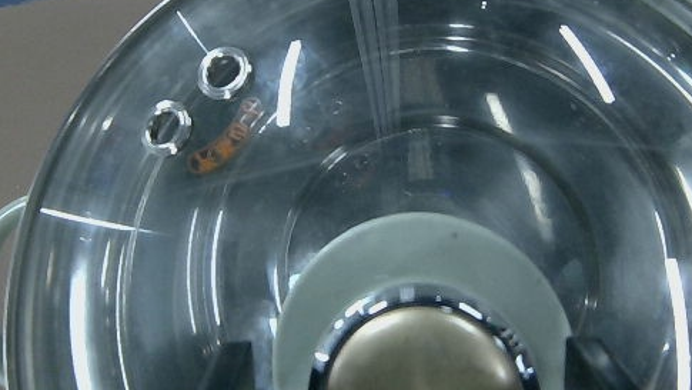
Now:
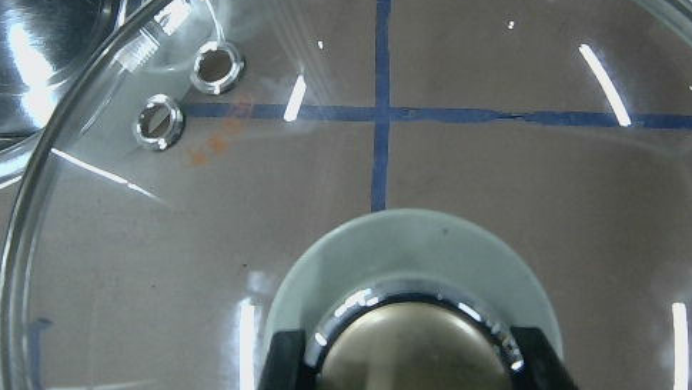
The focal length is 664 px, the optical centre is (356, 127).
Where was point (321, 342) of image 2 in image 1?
moved
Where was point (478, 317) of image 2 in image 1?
moved
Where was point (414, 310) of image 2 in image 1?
moved
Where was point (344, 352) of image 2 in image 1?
moved
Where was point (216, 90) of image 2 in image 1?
moved
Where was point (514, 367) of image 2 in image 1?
on the gripper
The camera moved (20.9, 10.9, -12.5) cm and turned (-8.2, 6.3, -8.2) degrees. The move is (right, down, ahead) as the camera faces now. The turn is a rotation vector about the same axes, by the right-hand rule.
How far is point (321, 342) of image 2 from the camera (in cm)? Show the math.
Match in image 1: it moved, so can't triangulate
Depth ≈ 13.1 cm
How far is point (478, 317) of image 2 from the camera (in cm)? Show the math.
Match in image 1: it moved, so can't triangulate
Depth ≈ 12.9 cm
